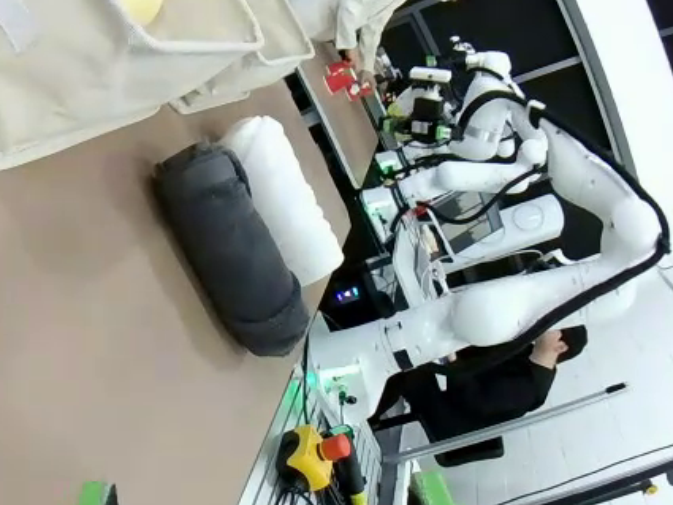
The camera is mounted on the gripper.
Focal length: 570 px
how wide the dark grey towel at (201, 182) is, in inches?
2.9 inches

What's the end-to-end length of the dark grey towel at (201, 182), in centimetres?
20.7 centimetres

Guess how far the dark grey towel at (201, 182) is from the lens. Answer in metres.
0.474 metres

